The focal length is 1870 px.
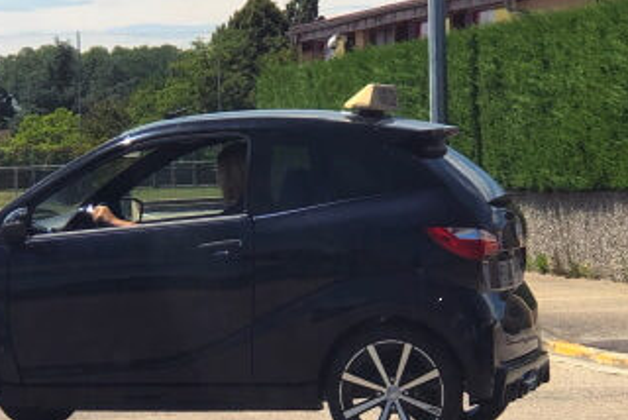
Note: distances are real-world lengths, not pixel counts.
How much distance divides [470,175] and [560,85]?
43.8 feet

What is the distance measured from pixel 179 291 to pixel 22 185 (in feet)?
192

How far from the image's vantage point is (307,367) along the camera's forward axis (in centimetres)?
1014

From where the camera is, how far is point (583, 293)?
21.3 meters

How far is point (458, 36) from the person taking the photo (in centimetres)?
2693

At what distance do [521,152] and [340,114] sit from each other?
14833mm

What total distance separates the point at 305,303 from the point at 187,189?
1189 millimetres

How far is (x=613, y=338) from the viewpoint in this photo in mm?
16151

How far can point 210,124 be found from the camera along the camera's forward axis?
1055 cm

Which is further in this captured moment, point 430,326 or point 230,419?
point 230,419

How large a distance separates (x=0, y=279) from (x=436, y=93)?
11749 millimetres

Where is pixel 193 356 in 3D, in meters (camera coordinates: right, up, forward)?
(-0.66, -0.80, 10.27)

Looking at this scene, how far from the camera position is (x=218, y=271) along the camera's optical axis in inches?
403

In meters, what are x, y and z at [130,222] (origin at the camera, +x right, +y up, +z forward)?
(-1.04, -0.07, 10.57)

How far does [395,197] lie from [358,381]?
1.02 metres

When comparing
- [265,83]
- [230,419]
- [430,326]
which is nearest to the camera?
[430,326]

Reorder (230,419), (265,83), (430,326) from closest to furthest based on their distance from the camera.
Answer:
(430,326)
(230,419)
(265,83)

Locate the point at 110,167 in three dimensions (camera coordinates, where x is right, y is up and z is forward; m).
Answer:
(-1.16, 0.24, 10.68)

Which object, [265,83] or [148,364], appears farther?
[265,83]

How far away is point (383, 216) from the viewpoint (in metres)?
10.1

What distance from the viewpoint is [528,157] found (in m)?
24.9

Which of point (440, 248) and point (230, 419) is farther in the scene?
point (230, 419)

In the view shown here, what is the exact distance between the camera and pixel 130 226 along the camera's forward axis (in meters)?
10.5
